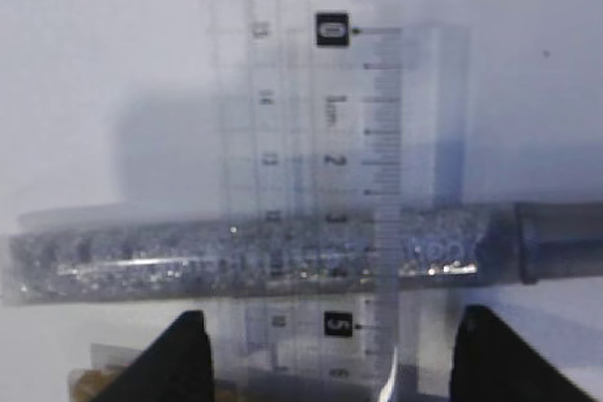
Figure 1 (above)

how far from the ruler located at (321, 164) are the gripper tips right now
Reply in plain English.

Straight-line range from the fingertips to the ruler located at (321, 164): 0.031 m.

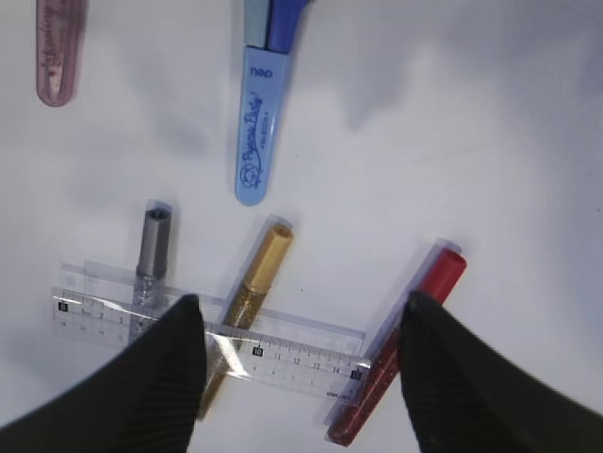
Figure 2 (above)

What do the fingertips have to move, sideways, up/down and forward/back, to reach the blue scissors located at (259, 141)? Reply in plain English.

Using the gripper's own axes, the move from the fingertips to the blue scissors located at (259, 141) is 0.015 m left, 0.018 m up and 0.091 m forward.

